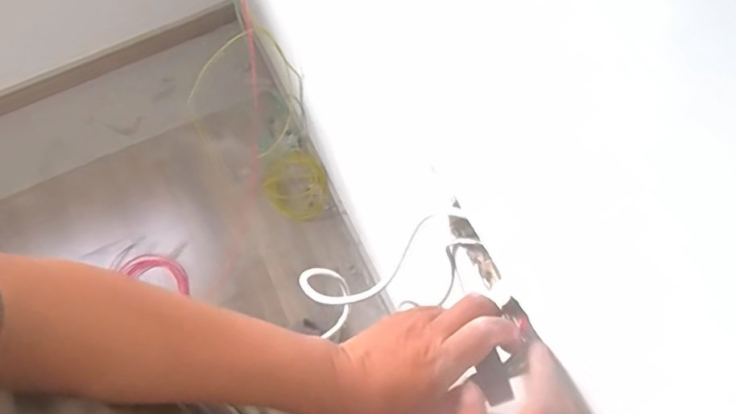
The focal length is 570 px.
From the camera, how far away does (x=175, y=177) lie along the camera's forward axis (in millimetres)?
1499

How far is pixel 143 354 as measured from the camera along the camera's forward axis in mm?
340

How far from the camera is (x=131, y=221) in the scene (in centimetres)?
145.9

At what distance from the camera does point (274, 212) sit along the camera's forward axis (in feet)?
4.563

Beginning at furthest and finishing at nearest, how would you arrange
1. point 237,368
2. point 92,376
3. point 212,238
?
point 212,238 → point 237,368 → point 92,376

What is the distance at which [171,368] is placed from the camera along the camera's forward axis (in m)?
0.351

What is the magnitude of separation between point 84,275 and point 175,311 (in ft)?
0.186

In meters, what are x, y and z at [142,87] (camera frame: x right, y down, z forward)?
(-0.620, -0.329, 1.565)

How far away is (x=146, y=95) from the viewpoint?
155.4cm

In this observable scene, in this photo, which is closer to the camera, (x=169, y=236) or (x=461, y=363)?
(x=461, y=363)

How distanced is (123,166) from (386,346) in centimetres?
130.7

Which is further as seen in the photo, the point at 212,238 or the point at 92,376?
the point at 212,238

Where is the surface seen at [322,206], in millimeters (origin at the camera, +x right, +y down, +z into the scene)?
(-116, -1, 1451)

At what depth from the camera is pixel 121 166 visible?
1.515 m

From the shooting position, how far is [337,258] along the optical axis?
1363 millimetres

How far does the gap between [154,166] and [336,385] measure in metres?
1.273

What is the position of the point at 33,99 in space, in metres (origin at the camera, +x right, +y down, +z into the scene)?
(-0.915, -0.294, 1.554)

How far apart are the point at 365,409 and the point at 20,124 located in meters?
1.554

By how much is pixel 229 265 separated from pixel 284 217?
173mm

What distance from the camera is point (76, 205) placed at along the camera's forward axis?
4.853 ft

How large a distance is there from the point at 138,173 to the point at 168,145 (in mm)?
109

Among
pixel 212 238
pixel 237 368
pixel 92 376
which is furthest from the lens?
pixel 212 238

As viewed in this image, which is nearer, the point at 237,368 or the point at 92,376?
the point at 92,376
